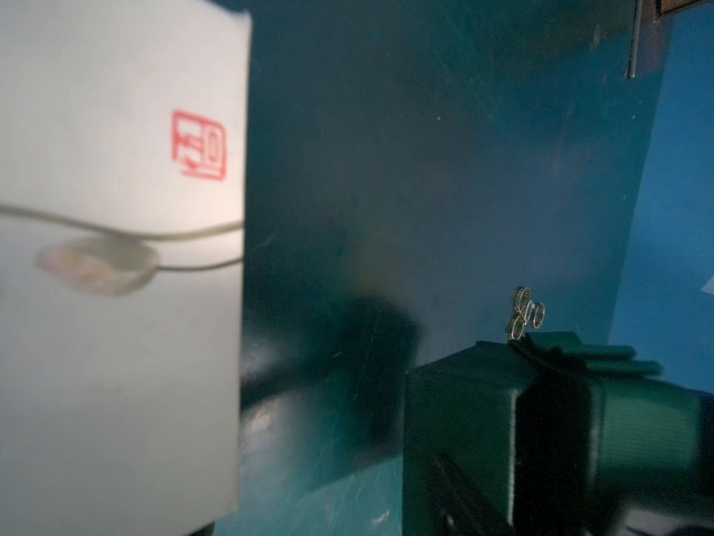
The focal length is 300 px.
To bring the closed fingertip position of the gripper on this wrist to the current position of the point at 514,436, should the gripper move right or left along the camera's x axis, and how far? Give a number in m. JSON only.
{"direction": "right", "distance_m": 0.053}

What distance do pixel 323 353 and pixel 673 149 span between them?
570 millimetres

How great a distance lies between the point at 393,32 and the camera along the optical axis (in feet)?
0.383

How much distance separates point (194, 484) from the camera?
0.200 feet

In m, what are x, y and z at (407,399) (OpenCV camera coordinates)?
(0.017, 0.044, 0.106)

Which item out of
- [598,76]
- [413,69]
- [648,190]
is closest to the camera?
[413,69]

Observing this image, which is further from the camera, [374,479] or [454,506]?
[374,479]

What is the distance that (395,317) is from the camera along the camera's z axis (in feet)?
0.459

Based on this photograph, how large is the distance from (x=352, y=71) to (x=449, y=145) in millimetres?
64

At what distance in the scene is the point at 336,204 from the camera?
0.109 meters

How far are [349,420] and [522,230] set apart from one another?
0.171m

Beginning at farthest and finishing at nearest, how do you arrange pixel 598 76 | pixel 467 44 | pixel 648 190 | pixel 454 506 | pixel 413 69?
1. pixel 648 190
2. pixel 598 76
3. pixel 467 44
4. pixel 413 69
5. pixel 454 506

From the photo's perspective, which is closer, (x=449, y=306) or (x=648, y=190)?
(x=449, y=306)

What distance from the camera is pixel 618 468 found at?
0.272ft

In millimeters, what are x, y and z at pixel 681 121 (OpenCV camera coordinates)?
(414, -176, 447)

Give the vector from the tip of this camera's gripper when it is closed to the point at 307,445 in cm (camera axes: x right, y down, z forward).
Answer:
(-1.0, 1.0, 2.2)

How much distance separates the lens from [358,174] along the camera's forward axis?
114mm

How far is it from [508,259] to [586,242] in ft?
0.567

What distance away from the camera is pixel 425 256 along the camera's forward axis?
0.149m

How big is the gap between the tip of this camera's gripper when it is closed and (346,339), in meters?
0.040

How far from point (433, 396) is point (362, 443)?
0.056m

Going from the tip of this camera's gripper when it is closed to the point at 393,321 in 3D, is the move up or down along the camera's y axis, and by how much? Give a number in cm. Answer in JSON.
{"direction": "up", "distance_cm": 3.2}

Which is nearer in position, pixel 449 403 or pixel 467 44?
pixel 449 403

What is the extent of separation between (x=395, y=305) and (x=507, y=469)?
0.068 metres

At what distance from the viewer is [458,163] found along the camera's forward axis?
157 mm

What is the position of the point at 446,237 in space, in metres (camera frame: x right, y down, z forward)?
(0.044, -0.014, 0.159)

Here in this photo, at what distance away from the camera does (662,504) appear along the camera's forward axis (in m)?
0.078
